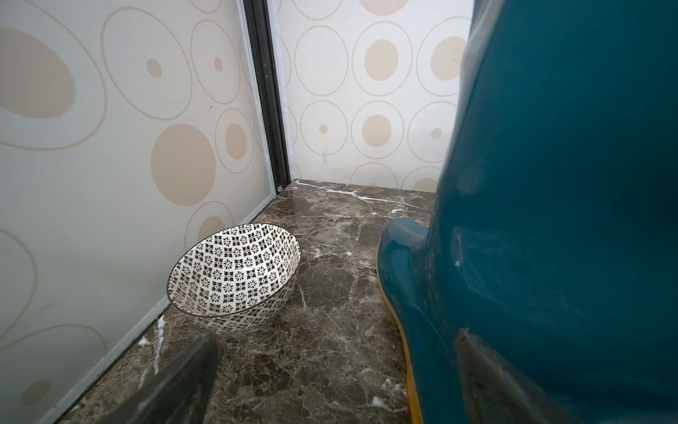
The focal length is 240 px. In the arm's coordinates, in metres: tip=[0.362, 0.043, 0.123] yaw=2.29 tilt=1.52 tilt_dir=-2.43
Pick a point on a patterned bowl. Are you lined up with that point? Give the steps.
Patterned bowl: at (231, 278)
Where the gripper would land, going straight down: below the image
Error right in the image ≈ -0.118 m
Error up in the image ≈ 0.140 m
Image right, in the arm's axes = (cos(yaw), sin(yaw)) = (cos(2.29), sin(2.29)) = (-0.659, 0.752)
Image up, in the arm's axes = (-sin(yaw), cos(yaw)) = (-0.752, -0.659)
Move = error right × image right + error up × image up = -0.118 × (-0.659, 0.752) + 0.140 × (-0.752, -0.659) = (-0.028, -0.181) m
Target = tip + move = (0.362, 0.043) + (-0.028, -0.181) = (0.334, -0.138) m
Distance to move = √((-0.028)² + (-0.181)²) = 0.183 m
Lined up (within 0.02 m)? 0.183 ≥ 0.02, so no
